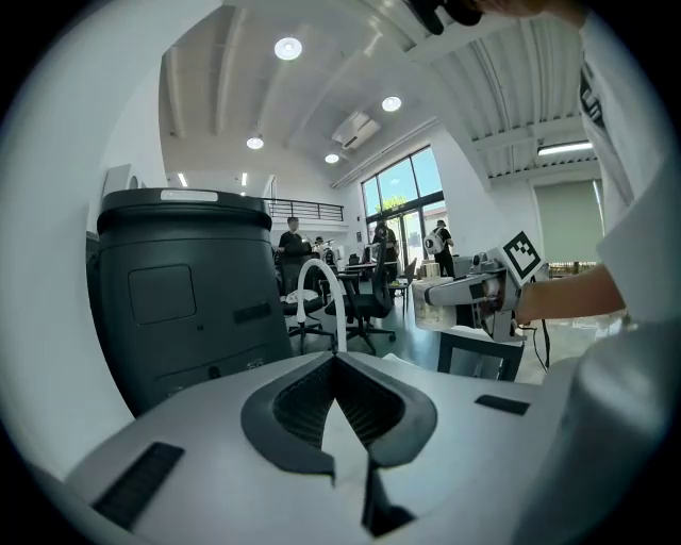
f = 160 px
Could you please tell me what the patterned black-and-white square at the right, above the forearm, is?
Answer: A fiducial marker
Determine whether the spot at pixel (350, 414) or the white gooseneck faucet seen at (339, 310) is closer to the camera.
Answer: spot at pixel (350, 414)
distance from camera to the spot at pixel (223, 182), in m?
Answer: 4.0
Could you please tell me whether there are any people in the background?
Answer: Yes, a few people can be seen in the background.
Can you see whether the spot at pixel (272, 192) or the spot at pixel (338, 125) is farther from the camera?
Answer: spot at pixel (272, 192)
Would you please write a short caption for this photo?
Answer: A fisheye view from a gripper shows a bright, high-ceilinged room.
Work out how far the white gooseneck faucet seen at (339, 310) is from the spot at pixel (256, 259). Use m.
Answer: 0.3
